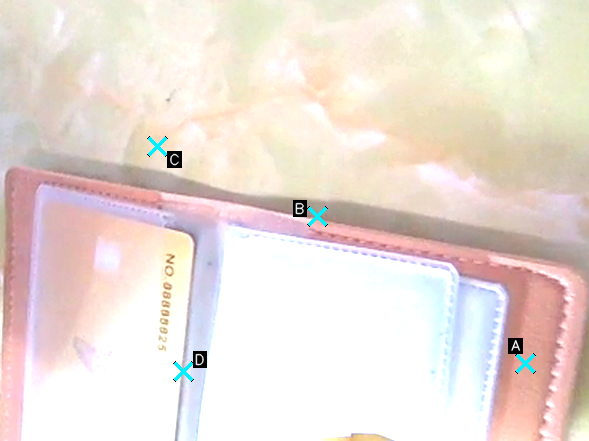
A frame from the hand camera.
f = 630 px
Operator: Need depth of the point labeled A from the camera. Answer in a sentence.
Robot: In this image, the depth of the point labeled A is roughly 12.1 cm.
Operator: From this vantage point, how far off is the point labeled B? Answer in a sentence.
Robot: The camera depth at the point labeled B is 14.4 cm.
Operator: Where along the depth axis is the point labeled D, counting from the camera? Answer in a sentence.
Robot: The camera depth at the point labeled D is 16.4 cm.
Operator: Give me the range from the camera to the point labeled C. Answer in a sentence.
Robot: As far as I can tell, the point labeled C is 16.7 cm from the camera.
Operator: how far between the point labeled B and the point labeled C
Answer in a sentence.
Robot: The direct distance between the point labeled B and the point labeled C works out to 5.1 cm.
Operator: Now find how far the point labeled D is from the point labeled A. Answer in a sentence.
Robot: The estimated distance from the point labeled D to the point labeled A is 8.7 cm.
